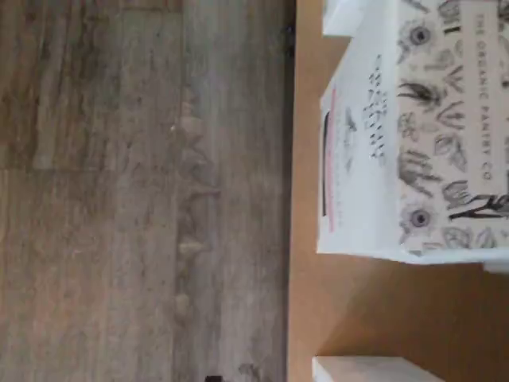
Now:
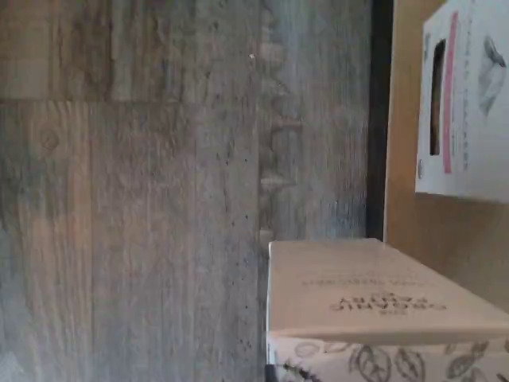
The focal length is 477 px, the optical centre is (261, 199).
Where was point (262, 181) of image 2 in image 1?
[180, 246]
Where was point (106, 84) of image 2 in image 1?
[29, 153]
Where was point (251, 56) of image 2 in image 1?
[172, 128]
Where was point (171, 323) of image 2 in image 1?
out of view
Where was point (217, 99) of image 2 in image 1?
[137, 168]
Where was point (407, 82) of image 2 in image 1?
[307, 151]
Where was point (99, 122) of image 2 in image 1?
[19, 188]
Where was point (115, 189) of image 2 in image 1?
[30, 255]
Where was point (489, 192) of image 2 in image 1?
[354, 245]
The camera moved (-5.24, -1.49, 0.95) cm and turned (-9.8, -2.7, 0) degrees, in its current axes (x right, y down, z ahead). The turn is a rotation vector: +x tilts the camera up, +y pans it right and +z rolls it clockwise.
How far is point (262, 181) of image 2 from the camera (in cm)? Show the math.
Same point in image 1: (180, 246)
Lens distortion: small
Without the rotation = (180, 246) rotated by (9.8, 2.7, 0) degrees = (203, 164)
Disparity in x = 203 - 262 = -59 px
Pixels from centre = 203 - 261 = -58 px
Depth = (focal length * move right - pixels from centre * move ahead) / disparity = (477 * (-5.24) - (-58) * 0.95) / (-59) = (-2499.48 - (-55.1)) / (-59) = -2444.38 / (-59) = 41.4 cm
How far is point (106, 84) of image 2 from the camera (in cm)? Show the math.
Same point in image 1: (29, 153)
Lens distortion: small
Without the rotation = (29, 153) rotated by (9.8, 2.7, 0) degrees = (49, 70)
Disparity in x = 49 - 106 = -57 px
Pixels from centre = 49 - 261 = -212 px
Depth = (focal length * move right - pixels from centre * move ahead) / disparity = (477 * (-5.24) - (-212) * 0.95) / (-57) = (-2499.48 - (-201.4)) / (-57) = -2298.08 / (-57) = 40.3 cm
